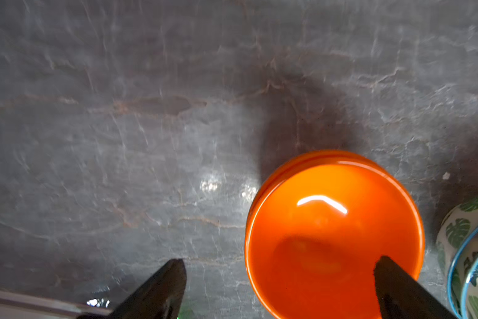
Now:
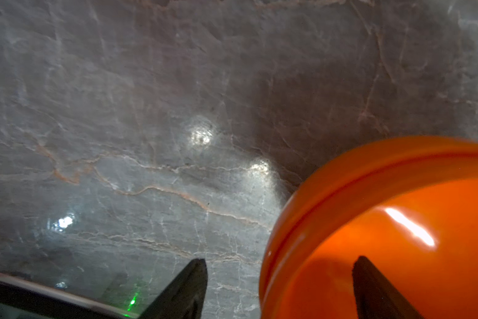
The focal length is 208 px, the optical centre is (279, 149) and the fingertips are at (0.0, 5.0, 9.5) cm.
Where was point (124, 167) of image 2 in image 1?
[164, 209]
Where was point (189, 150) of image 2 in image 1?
[201, 188]
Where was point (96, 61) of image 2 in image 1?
[144, 151]
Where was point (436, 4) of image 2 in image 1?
[316, 79]
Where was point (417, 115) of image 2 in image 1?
[329, 136]
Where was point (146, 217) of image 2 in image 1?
[180, 240]
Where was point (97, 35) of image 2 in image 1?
[143, 137]
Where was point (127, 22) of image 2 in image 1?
[158, 128]
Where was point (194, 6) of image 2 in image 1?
[191, 112]
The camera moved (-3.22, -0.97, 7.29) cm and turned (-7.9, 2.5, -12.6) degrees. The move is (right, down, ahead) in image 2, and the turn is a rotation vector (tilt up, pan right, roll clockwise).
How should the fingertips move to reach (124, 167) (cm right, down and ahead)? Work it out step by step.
Same point in image 1: (164, 209)
Lens distortion: small, but non-square pixels can throw off triangulation
Depth ≈ 12.0 cm
Right of the camera = (x - centre x) × depth / focal length = (124 - 279) × 12.0 / 208 = -8.9 cm
Down from the camera = (y - centre y) × depth / focal length = (167 - 149) × 12.0 / 208 = 1.0 cm
From the fingertips = (right, down, depth) - fingertips = (-8.9, 1.0, 12.0) - (0.0, 5.0, 9.5) = (-8.9, -4.0, 2.5) cm
Is that point where the fingertips would close? no
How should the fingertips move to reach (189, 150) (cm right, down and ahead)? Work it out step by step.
Same point in image 1: (201, 188)
Lens distortion: small
Corrected for the turn = (201, 188) rotated by (7.9, -2.5, 12.6) degrees = (188, 141)
Shift in y = 141 - 150 = -9 px, too small to triangulate
Depth ≈ 11.6 cm
Right of the camera = (x - centre x) × depth / focal length = (189 - 279) × 11.6 / 208 = -5.0 cm
Down from the camera = (y - centre y) × depth / focal length = (150 - 149) × 11.6 / 208 = 0.1 cm
From the fingertips = (right, down, depth) - fingertips = (-5.0, 0.1, 11.6) - (0.0, 5.0, 9.5) = (-5.0, -4.9, 2.1) cm
Is that point where the fingertips would close? no
